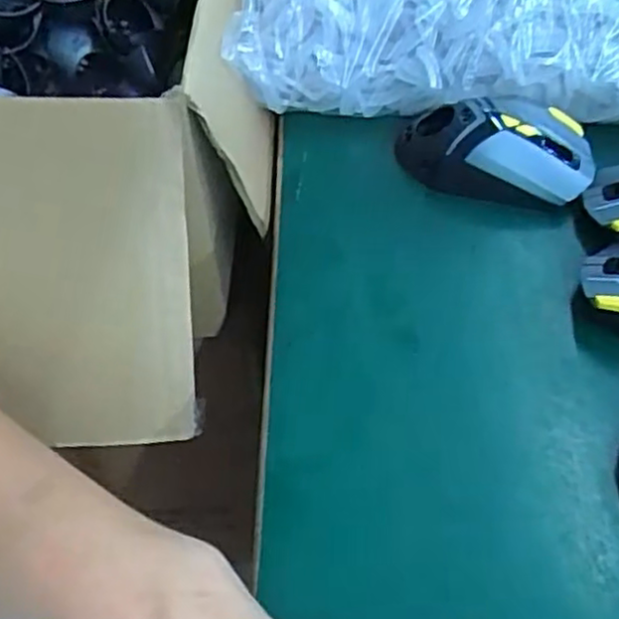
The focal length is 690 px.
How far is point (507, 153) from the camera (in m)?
0.405
